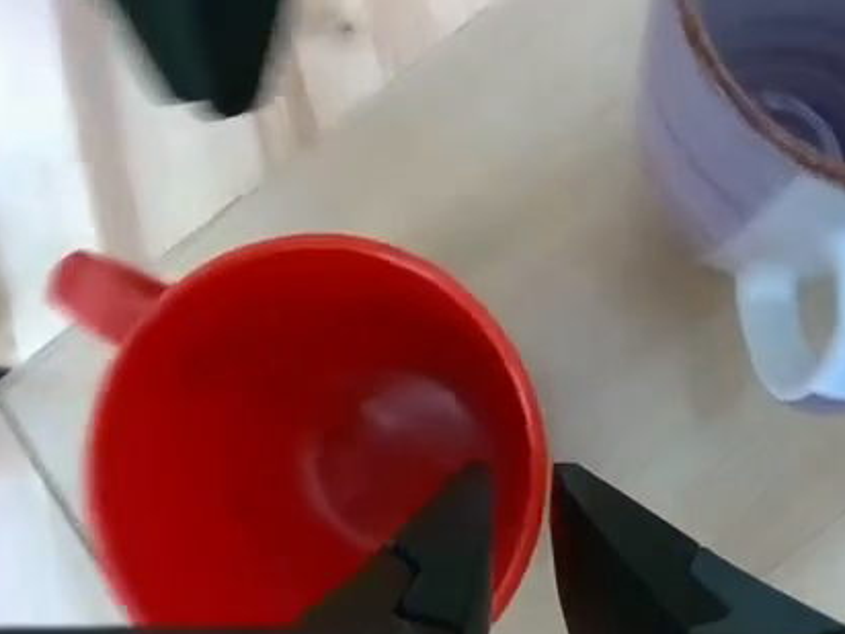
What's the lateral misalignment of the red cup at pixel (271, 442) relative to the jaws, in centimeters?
Looks like 5.8 cm left.
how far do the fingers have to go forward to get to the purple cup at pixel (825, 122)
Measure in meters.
That'd be 0.115 m.
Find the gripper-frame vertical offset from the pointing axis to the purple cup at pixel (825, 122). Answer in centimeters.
Shift 5.9 cm up.
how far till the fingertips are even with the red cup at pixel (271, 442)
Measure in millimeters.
Looks like 55 mm.
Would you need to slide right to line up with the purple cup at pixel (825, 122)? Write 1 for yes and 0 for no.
1
